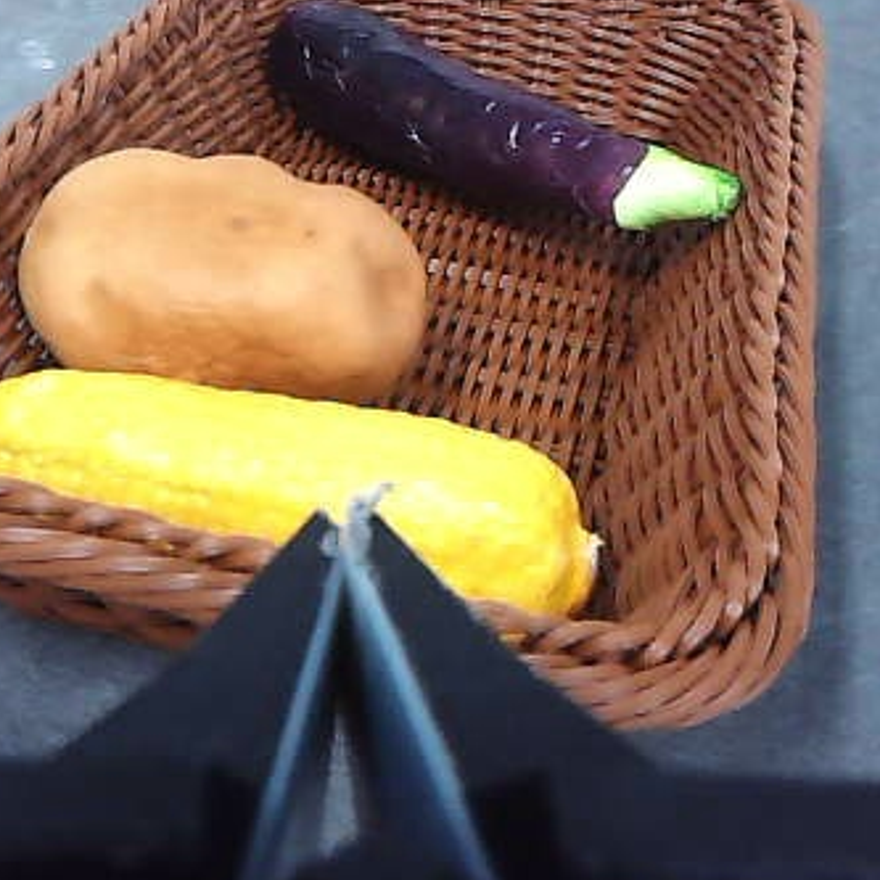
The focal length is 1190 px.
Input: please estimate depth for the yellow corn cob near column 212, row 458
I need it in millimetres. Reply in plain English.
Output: The yellow corn cob near column 212, row 458 is at a depth of 224 mm.
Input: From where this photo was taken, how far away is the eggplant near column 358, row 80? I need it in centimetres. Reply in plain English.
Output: The range from the camera to the eggplant near column 358, row 80 is 36.1 cm.
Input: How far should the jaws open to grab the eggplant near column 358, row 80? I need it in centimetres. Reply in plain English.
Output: The eggplant near column 358, row 80 has a width of 3.4 cm.
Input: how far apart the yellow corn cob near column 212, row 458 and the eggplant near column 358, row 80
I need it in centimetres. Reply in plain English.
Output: The vector from the yellow corn cob near column 212, row 458 to the eggplant near column 358, row 80 has a length of 17.0 cm.
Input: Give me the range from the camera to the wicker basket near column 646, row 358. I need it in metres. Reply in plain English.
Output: Relative to the camera, the wicker basket near column 646, row 358 sits at a depth of 0.294 m.
